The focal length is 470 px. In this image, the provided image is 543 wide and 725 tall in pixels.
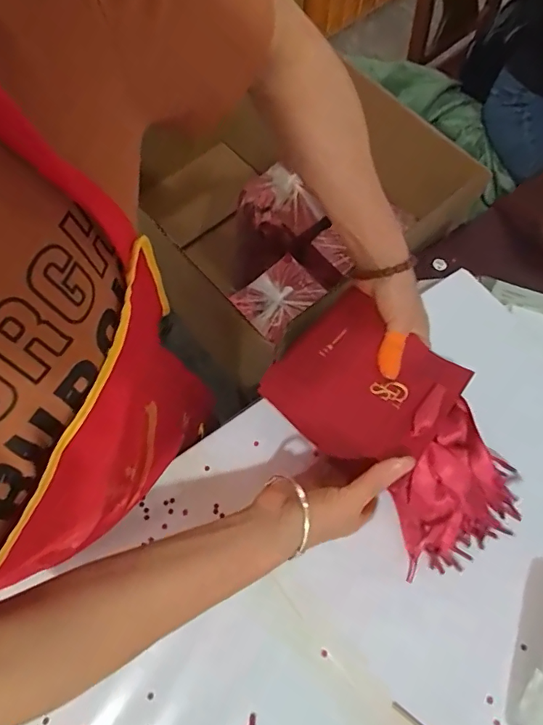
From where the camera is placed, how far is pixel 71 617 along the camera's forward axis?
0.850 ft

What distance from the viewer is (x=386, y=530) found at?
42.9cm

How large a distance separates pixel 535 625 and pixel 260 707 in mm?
246

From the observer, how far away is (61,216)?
0.620ft

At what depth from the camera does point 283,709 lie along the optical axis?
38.2cm

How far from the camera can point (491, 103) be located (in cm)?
122.7

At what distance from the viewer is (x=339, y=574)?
421 millimetres

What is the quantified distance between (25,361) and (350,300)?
31.5cm

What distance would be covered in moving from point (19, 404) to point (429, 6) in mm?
1516

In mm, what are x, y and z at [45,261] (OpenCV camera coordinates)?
(-89, -39, 184)

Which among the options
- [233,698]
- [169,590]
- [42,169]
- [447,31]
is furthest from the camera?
[447,31]

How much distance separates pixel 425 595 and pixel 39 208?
1.373ft

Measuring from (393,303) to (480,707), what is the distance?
1.135 feet

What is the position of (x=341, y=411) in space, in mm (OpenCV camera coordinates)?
(60, 42, 400)

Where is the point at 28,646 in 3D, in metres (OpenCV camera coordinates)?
(-0.126, 0.147, 0.243)

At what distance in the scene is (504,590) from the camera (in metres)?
0.418

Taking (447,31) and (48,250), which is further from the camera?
(447,31)

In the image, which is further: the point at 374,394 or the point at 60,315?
the point at 374,394

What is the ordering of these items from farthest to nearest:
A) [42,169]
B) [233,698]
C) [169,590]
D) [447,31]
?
[447,31] > [233,698] > [169,590] > [42,169]

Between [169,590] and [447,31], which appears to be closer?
[169,590]

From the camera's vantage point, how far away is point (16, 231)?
0.174 metres

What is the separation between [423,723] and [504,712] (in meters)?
0.067

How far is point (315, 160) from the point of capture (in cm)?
36.7
